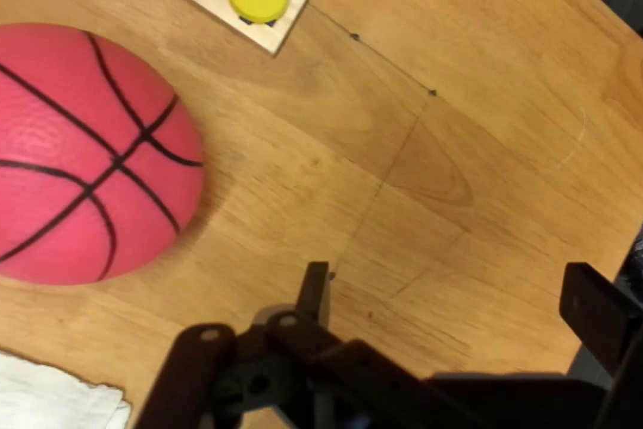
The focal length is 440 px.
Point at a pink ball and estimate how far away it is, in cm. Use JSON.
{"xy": [91, 154], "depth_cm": 16.6}
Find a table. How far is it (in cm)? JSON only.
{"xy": [393, 220], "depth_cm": 32.4}
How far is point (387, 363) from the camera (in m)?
0.091
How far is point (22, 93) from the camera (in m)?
0.157
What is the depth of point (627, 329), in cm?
12.5
